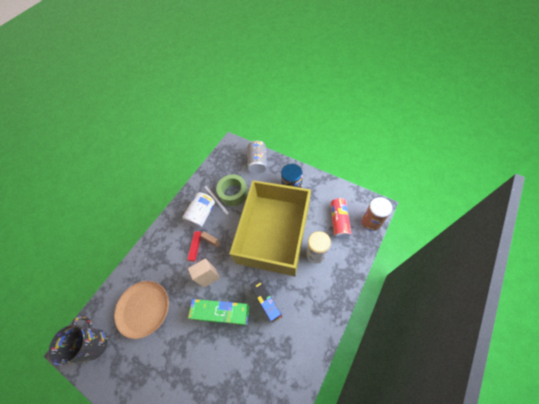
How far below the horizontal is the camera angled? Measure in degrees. 61 degrees
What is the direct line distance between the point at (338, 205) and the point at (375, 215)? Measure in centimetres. 13 cm
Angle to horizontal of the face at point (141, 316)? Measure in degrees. 0 degrees
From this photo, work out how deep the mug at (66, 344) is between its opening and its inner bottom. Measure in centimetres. 11 cm
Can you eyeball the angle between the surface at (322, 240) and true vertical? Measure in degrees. 90 degrees
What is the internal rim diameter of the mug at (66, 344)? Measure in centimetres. 9 cm
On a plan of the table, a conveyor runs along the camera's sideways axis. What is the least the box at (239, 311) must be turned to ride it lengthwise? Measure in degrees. 6 degrees
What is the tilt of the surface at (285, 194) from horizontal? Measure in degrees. 90 degrees
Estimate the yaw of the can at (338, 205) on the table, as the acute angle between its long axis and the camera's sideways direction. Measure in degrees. 90 degrees
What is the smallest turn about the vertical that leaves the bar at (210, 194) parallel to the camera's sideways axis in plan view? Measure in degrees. 51 degrees
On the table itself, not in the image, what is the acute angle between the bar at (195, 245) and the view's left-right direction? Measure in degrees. 84 degrees
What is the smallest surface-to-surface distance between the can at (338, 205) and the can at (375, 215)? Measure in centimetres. 5 cm
